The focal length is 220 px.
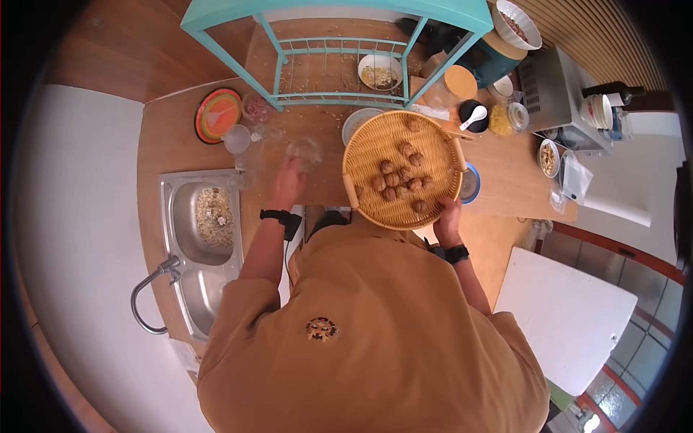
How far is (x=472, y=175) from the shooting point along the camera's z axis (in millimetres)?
681

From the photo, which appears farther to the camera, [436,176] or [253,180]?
[253,180]

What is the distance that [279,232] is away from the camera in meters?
0.485

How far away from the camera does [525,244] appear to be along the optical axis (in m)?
1.719

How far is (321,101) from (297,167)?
0.708ft

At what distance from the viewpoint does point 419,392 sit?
150 mm

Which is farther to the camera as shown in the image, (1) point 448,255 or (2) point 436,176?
(2) point 436,176

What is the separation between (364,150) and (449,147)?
0.207m

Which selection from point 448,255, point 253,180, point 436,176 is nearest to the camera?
point 448,255

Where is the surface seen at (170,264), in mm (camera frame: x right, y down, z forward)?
(-737, 188, 658)

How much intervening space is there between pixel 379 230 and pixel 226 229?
0.686 metres

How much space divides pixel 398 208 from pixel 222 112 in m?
0.661

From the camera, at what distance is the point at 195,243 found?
803 mm

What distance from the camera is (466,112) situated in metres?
0.597

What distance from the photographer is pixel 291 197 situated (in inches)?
20.63

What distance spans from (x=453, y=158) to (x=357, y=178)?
0.239 metres

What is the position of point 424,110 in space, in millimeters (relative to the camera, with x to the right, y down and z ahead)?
(219, -328, 603)

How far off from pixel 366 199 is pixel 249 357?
0.417 m

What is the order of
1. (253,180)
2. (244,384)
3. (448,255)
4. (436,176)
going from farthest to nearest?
(253,180) > (436,176) > (448,255) > (244,384)

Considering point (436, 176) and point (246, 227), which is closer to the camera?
point (436, 176)

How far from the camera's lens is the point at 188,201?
2.488 feet

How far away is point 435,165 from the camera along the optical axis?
1.622 feet

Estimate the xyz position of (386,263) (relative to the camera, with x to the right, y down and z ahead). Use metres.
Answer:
(0.056, 0.077, 0.365)
